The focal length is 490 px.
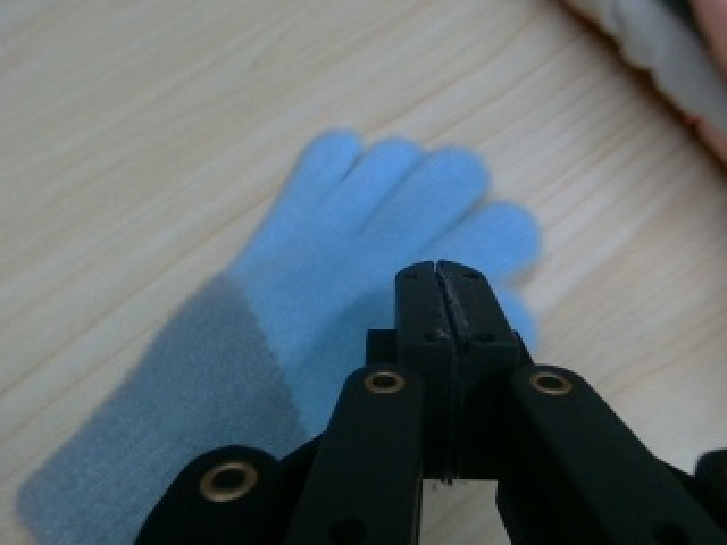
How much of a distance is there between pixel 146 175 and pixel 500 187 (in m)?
0.11

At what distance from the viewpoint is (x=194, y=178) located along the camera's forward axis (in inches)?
6.31

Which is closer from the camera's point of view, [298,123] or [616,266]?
[616,266]

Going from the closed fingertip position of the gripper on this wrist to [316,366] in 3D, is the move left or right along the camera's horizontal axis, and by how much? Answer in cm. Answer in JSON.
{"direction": "left", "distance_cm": 2.8}

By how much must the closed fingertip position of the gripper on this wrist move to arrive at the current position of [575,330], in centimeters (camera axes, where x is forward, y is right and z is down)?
(1.1, 3.8, 0.7)

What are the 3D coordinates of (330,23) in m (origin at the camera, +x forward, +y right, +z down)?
(0.185, -0.012, -0.093)

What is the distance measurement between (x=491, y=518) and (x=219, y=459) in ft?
0.24

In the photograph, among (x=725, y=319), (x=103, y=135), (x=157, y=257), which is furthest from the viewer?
(x=103, y=135)

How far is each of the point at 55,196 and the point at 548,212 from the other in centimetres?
15.4

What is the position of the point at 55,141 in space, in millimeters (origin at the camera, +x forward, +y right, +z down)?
(174, -105, -45)

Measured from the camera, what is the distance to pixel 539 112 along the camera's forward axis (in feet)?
0.51

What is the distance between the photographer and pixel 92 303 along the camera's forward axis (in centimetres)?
14.5

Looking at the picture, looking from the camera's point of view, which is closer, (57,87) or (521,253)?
(521,253)

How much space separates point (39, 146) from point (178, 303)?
0.08 metres

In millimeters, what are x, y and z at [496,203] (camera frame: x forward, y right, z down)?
(143, 39, -20)

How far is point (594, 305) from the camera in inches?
4.98

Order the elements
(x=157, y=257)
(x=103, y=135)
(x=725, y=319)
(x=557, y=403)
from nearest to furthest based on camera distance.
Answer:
(x=557, y=403) → (x=725, y=319) → (x=157, y=257) → (x=103, y=135)

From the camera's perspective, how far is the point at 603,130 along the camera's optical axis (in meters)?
0.15

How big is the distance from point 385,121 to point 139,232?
0.08 metres

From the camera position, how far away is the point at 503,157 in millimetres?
150

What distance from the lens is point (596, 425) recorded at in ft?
0.20

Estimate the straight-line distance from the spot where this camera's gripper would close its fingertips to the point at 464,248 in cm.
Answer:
3.2

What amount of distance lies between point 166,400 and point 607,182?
5.41 inches

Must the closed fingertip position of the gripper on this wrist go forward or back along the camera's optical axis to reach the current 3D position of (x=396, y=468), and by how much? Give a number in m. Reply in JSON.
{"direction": "back", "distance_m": 0.057}

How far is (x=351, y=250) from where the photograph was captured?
142 mm

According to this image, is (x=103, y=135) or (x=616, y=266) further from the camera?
(x=103, y=135)

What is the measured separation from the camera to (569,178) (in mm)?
144
